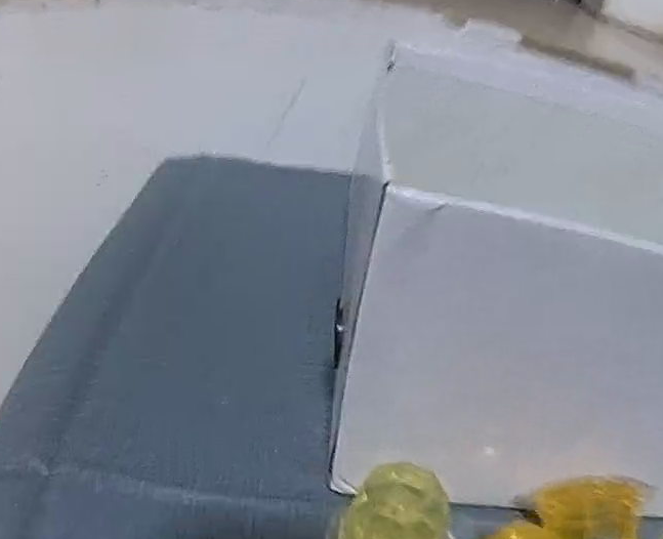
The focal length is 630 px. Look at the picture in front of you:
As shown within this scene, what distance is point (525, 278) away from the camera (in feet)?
0.543

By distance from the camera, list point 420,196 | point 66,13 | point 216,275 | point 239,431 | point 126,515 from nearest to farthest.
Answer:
point 420,196, point 126,515, point 239,431, point 216,275, point 66,13

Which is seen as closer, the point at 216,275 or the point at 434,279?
the point at 434,279

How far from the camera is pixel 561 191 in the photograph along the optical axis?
362 mm

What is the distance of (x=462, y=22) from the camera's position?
40.9 centimetres

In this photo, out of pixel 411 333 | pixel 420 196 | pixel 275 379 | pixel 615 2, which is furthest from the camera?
pixel 615 2

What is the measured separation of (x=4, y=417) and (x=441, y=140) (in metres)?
0.263

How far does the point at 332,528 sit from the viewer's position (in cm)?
20.7

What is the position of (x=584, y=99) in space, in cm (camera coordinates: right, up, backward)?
(13.6, 10.4, -33.3)

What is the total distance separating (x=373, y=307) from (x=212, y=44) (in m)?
0.320

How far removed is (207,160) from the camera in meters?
0.464

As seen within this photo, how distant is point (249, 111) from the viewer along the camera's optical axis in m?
0.449

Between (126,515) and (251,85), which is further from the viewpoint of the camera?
(251,85)

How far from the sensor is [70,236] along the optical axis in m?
0.508

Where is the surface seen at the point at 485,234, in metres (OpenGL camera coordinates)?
(0.039, 0.010, -0.159)

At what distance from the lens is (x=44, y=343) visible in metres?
0.280

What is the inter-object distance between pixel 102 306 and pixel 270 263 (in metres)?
0.094

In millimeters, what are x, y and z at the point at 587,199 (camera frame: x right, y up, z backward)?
(151, 49, -363)

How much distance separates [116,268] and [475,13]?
316mm

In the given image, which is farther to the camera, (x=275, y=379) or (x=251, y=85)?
(x=251, y=85)

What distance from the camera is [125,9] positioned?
413 mm

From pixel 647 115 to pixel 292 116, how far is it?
238 mm

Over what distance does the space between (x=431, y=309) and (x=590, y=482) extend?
0.280 feet
